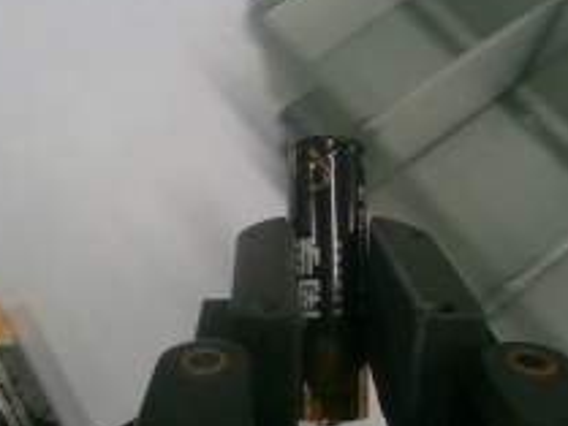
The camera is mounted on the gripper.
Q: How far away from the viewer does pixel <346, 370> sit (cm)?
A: 9 cm.
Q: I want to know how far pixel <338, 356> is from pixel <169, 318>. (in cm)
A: 9 cm.
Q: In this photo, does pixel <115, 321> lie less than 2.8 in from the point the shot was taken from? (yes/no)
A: No.
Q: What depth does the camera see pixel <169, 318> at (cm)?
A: 17 cm.
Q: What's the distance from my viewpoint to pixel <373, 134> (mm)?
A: 139 mm.
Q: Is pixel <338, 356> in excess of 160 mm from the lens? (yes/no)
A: No.
